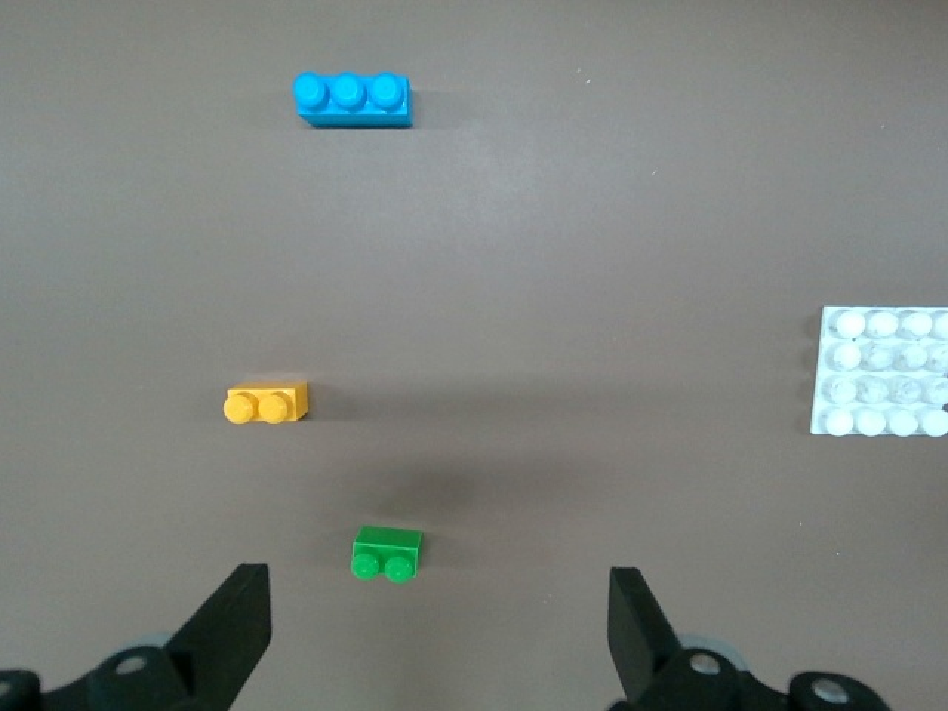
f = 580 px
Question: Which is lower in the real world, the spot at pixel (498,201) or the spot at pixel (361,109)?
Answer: the spot at pixel (498,201)

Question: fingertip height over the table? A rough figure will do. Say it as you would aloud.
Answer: forty centimetres

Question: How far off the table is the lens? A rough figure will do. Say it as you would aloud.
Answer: fifty-five centimetres

